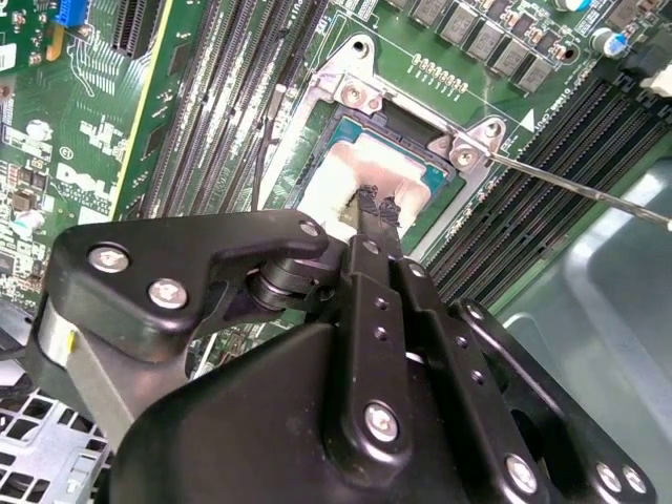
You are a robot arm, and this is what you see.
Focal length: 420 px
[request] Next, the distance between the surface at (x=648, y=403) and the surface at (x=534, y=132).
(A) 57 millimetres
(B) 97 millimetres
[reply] B
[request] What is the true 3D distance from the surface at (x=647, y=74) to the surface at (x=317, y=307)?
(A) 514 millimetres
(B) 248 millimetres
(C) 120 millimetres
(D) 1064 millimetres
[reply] C
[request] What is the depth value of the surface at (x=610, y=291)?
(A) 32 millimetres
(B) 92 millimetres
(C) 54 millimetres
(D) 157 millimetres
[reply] D
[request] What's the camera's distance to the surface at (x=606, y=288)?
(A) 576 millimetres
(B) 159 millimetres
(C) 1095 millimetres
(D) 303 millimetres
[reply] B
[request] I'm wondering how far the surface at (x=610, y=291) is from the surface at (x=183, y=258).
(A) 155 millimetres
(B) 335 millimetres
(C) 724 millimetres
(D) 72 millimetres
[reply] A
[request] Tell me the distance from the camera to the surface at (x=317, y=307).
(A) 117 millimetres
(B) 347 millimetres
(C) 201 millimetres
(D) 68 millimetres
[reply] A
